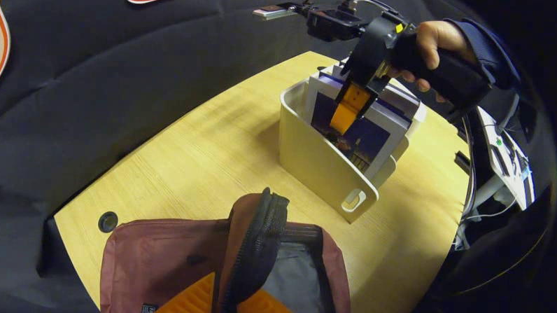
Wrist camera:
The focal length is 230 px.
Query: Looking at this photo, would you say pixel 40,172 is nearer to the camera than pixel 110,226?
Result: Yes
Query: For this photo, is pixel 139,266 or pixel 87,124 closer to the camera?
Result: That's pixel 139,266.
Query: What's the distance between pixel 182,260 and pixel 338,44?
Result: They're about 110.1 cm apart.
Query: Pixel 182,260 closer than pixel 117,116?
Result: Yes
